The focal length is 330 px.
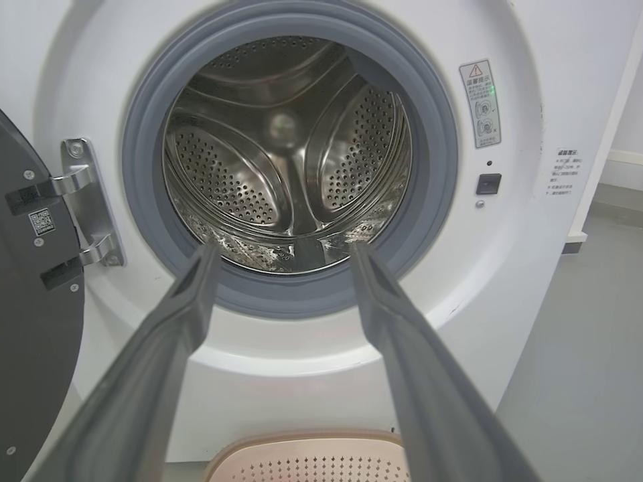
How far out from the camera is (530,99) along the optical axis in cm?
30.7

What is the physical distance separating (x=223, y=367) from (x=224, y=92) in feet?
1.693

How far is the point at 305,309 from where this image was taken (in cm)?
41.0

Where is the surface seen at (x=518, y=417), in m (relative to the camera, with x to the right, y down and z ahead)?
(0.364, 0.328, 0.640)

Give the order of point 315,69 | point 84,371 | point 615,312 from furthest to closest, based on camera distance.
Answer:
point 615,312, point 315,69, point 84,371

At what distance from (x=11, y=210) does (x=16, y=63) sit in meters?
0.123

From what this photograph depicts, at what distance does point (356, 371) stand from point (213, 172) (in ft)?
1.692

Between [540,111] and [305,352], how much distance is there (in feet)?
1.219

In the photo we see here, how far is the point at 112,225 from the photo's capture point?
0.328 meters

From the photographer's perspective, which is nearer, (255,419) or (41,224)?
(41,224)

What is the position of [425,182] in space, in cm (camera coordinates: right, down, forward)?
(10.9, -6.3, 35.7)

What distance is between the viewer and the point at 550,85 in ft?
0.966

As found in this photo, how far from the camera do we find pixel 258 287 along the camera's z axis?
1.400ft

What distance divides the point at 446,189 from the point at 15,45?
1.347 feet

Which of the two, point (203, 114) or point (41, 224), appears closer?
point (41, 224)

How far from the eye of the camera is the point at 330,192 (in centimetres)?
79.5

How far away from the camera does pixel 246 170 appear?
73.2 centimetres

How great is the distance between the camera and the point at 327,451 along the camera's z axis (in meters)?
0.462

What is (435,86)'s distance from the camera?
0.987 feet

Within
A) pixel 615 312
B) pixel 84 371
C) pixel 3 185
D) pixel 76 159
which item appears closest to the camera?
pixel 3 185

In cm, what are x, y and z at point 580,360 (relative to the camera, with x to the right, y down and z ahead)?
(56.4, 26.1, 75.4)

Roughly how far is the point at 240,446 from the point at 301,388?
10.9 centimetres

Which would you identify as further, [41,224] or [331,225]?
[331,225]
